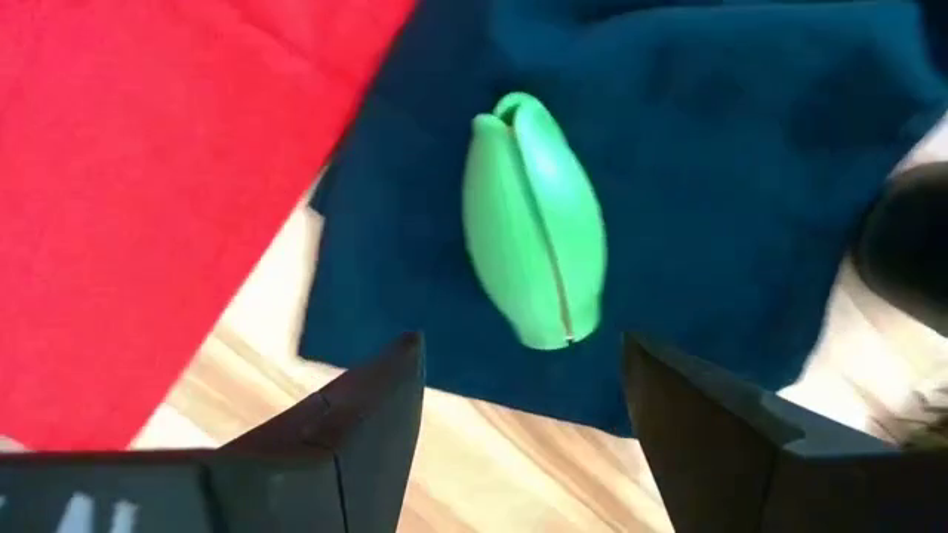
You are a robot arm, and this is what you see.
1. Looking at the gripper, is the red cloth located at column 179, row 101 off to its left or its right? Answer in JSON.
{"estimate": "left"}
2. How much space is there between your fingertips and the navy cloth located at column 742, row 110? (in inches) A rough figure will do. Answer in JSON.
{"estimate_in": 5}
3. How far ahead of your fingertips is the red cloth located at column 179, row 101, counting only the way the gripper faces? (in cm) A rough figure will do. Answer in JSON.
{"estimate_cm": 10}
